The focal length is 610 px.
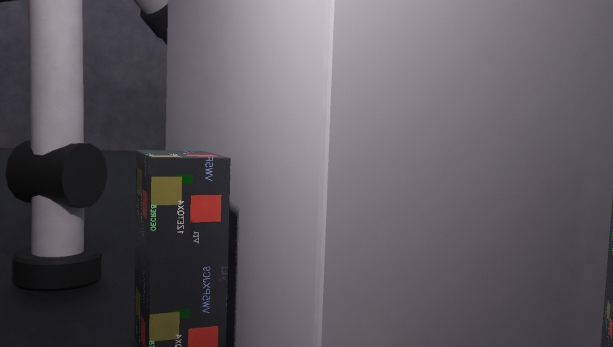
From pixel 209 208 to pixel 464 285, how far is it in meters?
0.20

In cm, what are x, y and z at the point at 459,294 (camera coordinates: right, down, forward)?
(10.5, 8.3, 41.5)

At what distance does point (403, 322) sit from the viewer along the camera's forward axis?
39.8 cm

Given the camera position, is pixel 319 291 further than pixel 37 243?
No

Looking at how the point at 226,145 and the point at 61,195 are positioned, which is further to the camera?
the point at 61,195

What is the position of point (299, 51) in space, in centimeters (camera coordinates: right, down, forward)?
(-0.4, -8.0, 39.5)

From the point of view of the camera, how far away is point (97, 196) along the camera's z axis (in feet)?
2.33

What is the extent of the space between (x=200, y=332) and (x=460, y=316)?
20.0 centimetres

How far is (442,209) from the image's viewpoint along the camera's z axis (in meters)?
0.40

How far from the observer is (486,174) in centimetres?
41.5

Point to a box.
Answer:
(181, 248)

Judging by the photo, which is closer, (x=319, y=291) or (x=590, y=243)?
(x=319, y=291)

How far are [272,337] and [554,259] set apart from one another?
0.710 feet

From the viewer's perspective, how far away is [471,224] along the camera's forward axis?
0.41 metres

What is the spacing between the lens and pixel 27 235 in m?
0.97

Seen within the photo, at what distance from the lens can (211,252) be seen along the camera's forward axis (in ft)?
1.55

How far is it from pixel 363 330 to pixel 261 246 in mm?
114

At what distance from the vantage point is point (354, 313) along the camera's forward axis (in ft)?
1.25
